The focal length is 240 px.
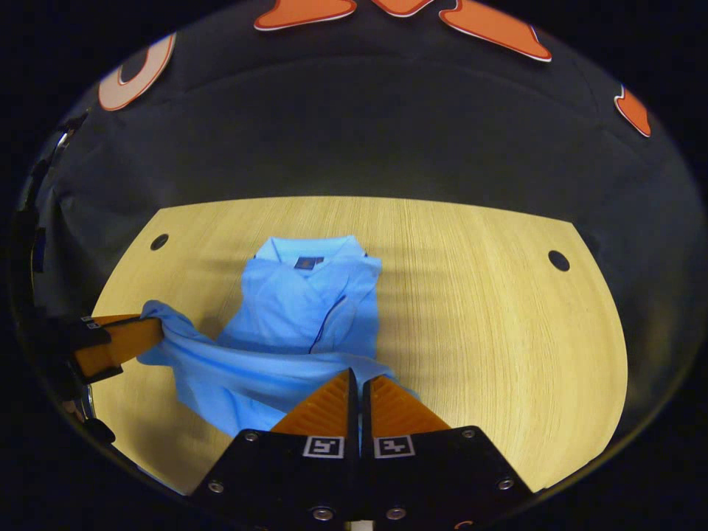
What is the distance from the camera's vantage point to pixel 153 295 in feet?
1.04

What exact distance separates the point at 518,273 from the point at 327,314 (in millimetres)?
310

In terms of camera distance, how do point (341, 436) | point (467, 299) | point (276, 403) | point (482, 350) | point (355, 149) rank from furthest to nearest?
point (355, 149) > point (467, 299) > point (482, 350) > point (276, 403) > point (341, 436)

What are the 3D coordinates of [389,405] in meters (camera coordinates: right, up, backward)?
(0.018, -0.079, -0.098)

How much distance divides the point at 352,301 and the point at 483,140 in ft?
1.16

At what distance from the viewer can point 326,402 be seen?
0.10m

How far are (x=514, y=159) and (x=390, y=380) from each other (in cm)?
43.4

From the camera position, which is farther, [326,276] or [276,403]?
[326,276]

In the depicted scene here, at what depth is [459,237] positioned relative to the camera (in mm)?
379

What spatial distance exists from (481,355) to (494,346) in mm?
24

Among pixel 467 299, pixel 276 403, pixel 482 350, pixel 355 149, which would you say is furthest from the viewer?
pixel 355 149

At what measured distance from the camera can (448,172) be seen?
380mm

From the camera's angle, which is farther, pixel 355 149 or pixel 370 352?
pixel 355 149

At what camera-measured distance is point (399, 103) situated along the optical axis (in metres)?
0.27

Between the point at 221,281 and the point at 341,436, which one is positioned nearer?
the point at 341,436

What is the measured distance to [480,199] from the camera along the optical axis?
0.42 meters

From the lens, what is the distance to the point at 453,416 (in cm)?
18.7

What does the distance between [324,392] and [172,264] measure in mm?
440

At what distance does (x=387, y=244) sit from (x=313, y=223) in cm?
14.7

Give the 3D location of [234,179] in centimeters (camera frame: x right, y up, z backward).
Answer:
(-25.2, 20.9, -42.6)

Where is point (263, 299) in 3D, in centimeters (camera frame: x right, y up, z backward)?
(-11.8, -4.9, -28.9)

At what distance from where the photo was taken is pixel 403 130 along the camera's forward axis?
31.1 centimetres

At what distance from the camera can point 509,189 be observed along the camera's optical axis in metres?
0.38
